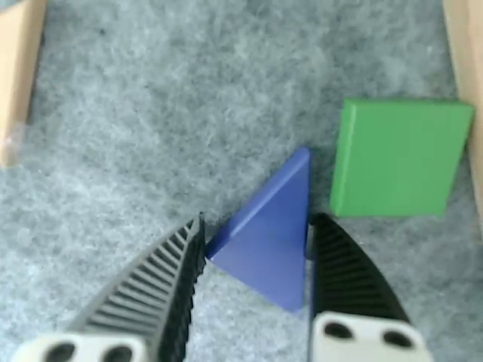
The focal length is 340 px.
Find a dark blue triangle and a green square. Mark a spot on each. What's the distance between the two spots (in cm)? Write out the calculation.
Dark blue triangle: at (271, 241), depth ≈ 11.5 cm
Green square: at (396, 158), depth ≈ 10.3 cm
Gap in the image plane ≈ 4.5 cm
Depth gap = 11.5 - 10.3 = 1.2 cm
Straight-line distance = √(gap in the image plane² + depth gap²) = √(4.5² + 1.2²) = 4.7 cm
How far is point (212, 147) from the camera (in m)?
0.111
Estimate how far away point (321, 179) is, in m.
0.116
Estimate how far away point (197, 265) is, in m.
0.110
